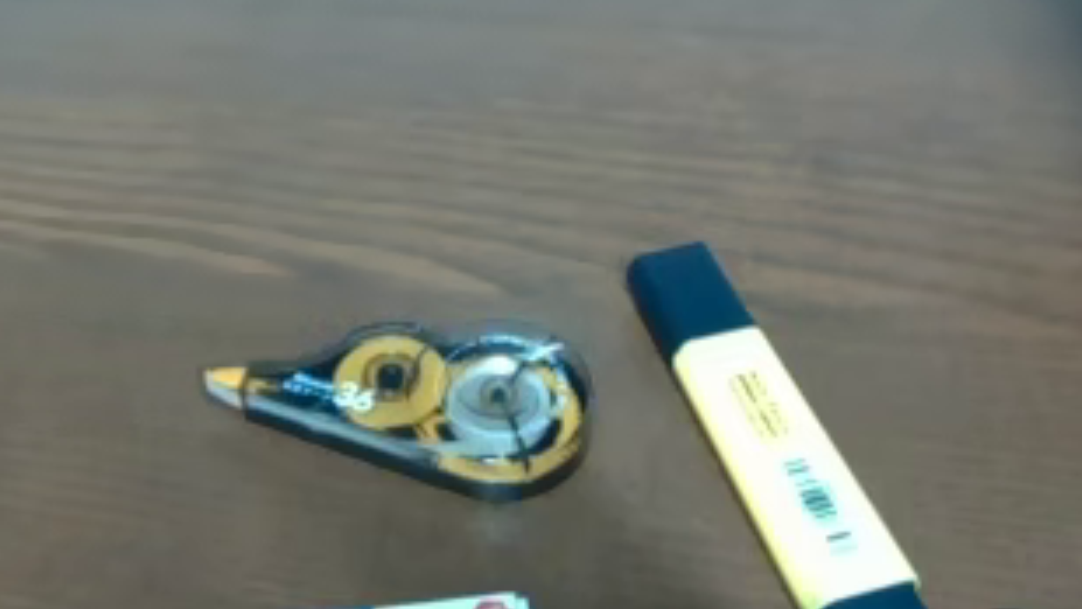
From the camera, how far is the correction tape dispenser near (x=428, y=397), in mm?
281 mm
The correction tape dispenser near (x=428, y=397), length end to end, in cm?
9.5 cm
